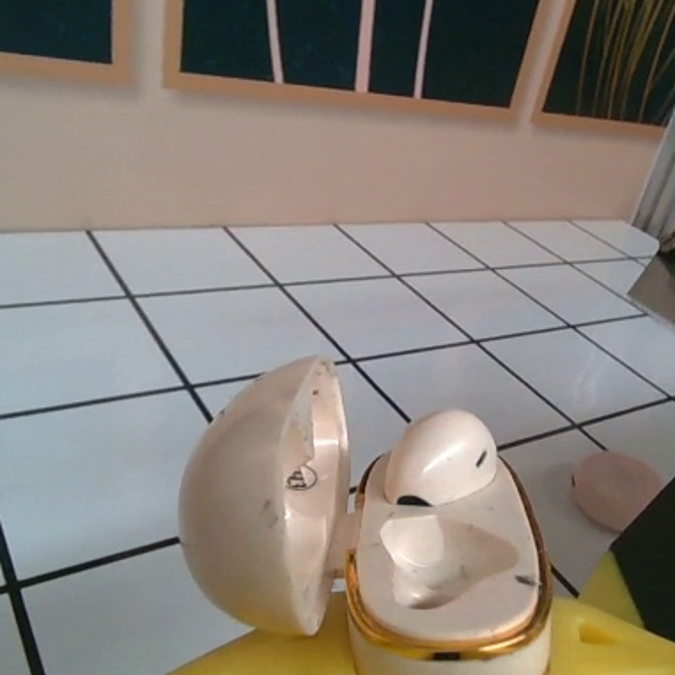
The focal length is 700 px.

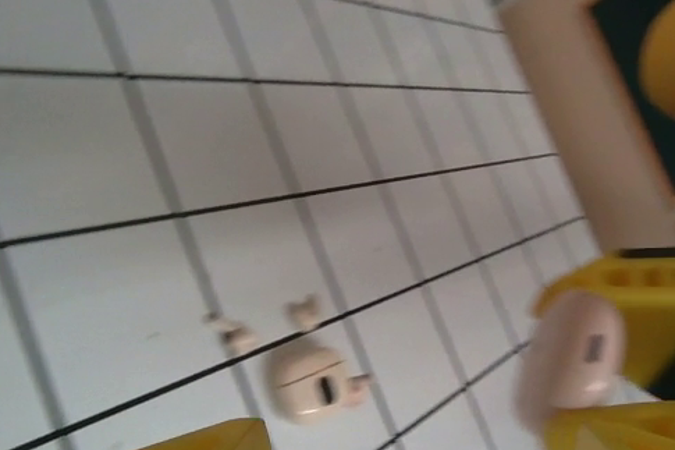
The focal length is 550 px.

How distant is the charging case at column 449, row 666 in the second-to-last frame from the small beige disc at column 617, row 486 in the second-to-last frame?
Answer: ~31.9 cm.
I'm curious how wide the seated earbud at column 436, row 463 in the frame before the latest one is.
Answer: ~1.4 cm.
